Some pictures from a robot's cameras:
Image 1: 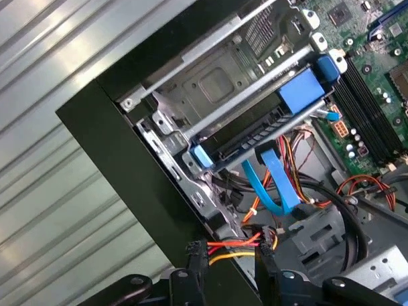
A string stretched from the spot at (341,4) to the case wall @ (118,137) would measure 29.9 centimetres.
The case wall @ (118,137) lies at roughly 17.3 centimetres from the camera.
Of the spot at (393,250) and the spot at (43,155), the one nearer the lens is the spot at (393,250).
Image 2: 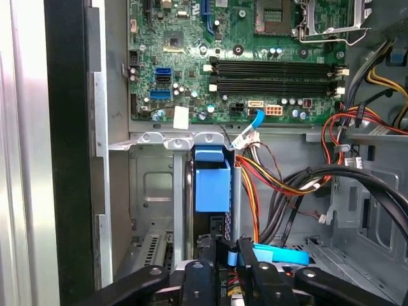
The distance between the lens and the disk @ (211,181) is 15.5 centimetres.
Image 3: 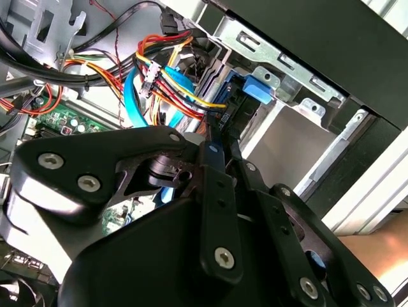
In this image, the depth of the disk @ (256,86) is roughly 14.5 centimetres.
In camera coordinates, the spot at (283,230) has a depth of 8.6 centimetres.
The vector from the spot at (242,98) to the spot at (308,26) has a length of 5.3 centimetres.
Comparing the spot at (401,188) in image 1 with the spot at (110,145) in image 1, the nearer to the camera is the spot at (110,145) in image 1.
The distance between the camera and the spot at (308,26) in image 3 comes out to 12.4 centimetres.
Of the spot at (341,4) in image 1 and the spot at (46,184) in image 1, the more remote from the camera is the spot at (46,184) in image 1.
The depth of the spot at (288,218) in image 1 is 35.3 centimetres.
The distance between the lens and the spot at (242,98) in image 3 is 15.8 centimetres.
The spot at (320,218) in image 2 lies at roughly 32.0 centimetres from the camera.
